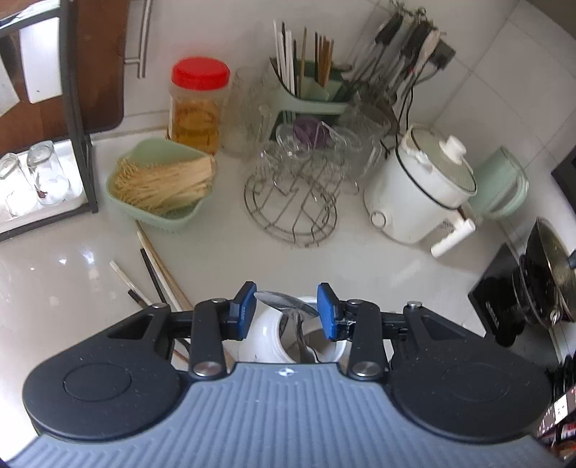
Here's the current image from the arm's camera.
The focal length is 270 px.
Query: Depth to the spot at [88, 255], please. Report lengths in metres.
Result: Around 0.291 m
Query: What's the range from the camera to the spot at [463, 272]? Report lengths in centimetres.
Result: Around 54.9 cm
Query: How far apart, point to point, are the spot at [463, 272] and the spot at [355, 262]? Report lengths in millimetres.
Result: Around 333 mm
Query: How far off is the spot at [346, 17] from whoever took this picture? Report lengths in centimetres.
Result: Around 41.5 cm
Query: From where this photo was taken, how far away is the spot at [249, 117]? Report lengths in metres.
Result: Around 0.432 m
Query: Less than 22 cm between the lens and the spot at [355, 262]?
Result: Nope
